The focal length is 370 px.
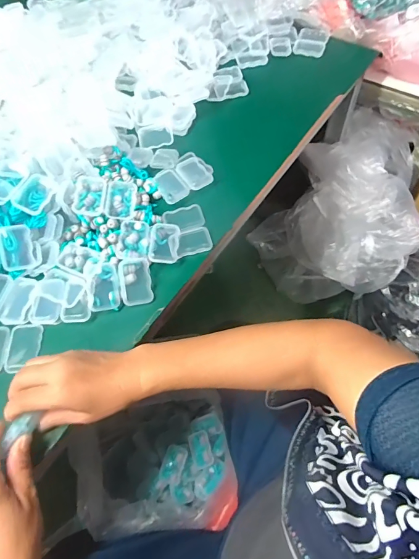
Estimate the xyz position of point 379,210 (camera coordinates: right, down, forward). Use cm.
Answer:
(36.3, -15.0, 76.3)

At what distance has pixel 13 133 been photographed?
0.524 metres

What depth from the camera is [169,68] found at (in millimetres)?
599

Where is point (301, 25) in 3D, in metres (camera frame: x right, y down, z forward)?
(0.180, -0.497, 0.676)

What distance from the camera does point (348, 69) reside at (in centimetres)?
67.5

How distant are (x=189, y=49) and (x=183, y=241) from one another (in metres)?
0.366

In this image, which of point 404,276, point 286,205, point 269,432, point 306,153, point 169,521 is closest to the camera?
point 269,432

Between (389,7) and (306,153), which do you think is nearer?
(389,7)

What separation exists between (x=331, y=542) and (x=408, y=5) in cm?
82.2

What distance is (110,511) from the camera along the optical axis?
58.5cm

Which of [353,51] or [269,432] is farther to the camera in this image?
[353,51]

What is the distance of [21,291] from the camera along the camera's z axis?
0.460 m

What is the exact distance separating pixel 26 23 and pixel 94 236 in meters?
0.471

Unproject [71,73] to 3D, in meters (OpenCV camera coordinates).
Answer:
(-0.231, -0.348, 0.597)

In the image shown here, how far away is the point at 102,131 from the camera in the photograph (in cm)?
52.8

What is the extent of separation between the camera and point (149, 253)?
18.01 inches

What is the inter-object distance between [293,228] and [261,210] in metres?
0.221

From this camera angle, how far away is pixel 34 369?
0.370 m

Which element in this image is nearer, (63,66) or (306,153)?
(63,66)

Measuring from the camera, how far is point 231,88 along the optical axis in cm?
61.7

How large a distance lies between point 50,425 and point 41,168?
1.039 ft

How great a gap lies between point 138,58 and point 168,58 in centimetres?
5.0

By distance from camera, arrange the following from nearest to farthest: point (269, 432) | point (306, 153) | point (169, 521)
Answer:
point (269, 432) < point (169, 521) < point (306, 153)
